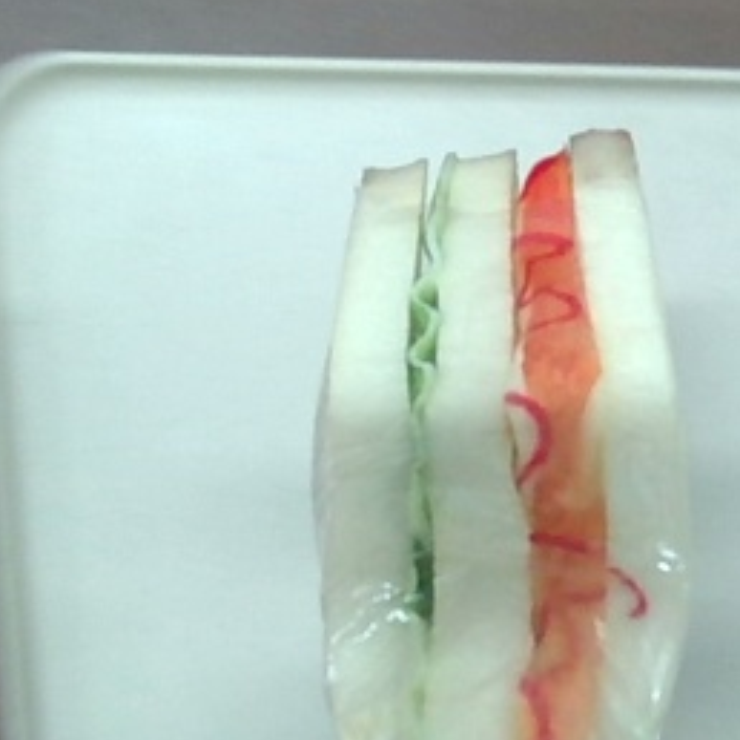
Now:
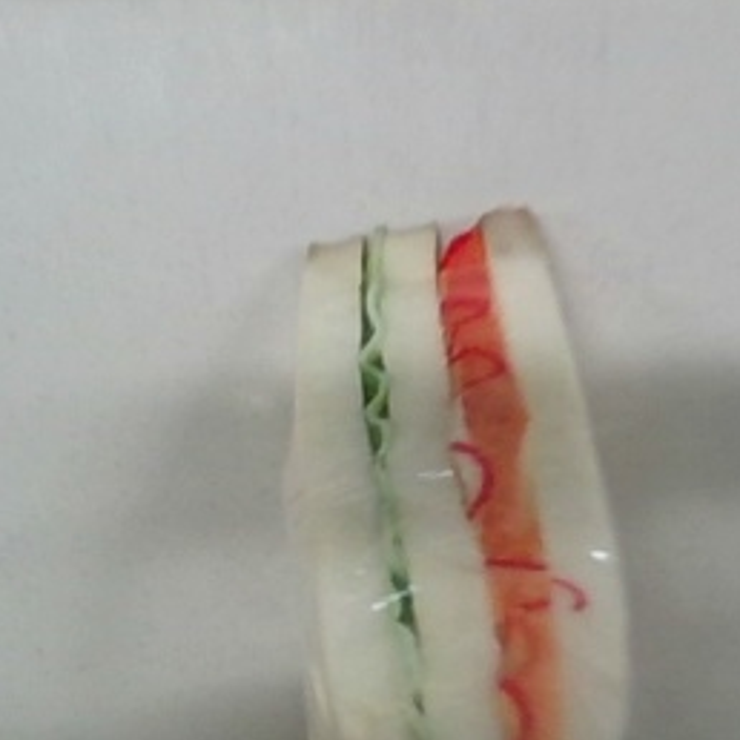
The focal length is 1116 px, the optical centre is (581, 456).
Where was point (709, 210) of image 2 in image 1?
out of view
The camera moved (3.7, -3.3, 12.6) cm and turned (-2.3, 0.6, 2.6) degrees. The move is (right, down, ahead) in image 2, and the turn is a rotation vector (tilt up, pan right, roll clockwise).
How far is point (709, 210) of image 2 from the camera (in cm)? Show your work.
Match in image 1: out of view, so can't triangulate
Depth ≈ 23.5 cm
